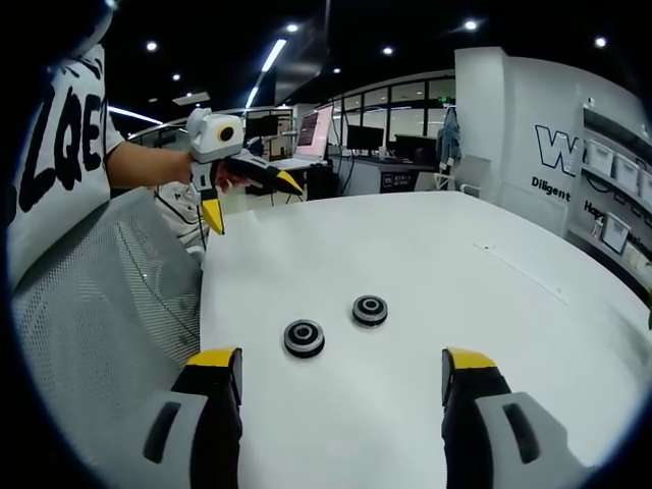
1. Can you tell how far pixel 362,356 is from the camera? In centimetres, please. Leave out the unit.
20.9
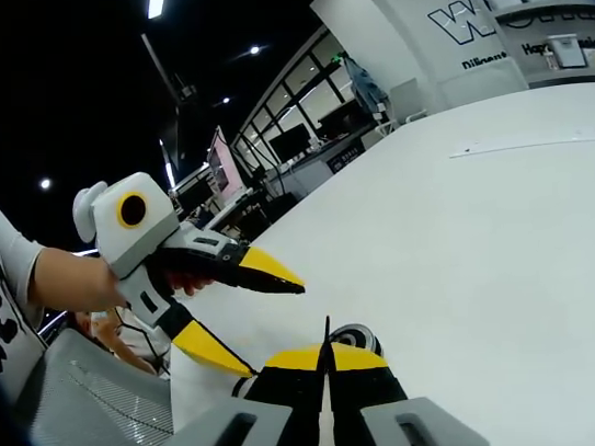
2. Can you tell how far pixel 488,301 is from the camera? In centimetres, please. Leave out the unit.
10.8
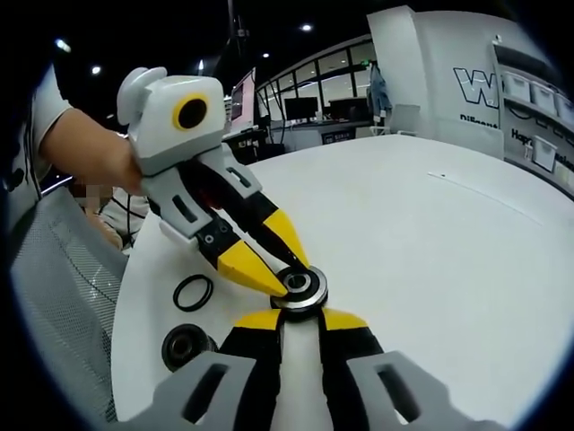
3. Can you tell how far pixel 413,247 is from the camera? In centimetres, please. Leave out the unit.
16.3
